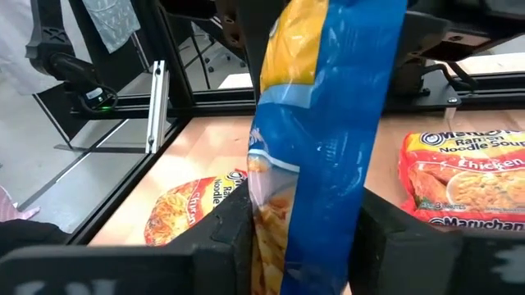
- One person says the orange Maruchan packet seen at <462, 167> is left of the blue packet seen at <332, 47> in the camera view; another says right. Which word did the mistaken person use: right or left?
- Left.
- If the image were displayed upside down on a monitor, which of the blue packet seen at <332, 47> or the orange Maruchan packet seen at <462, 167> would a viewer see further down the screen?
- The blue packet.
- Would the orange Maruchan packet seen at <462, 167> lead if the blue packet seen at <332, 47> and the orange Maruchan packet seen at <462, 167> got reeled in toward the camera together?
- No.
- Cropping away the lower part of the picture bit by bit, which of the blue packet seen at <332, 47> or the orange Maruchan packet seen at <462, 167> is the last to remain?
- The blue packet.
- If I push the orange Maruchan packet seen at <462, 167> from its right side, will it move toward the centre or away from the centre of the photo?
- Toward the centre.
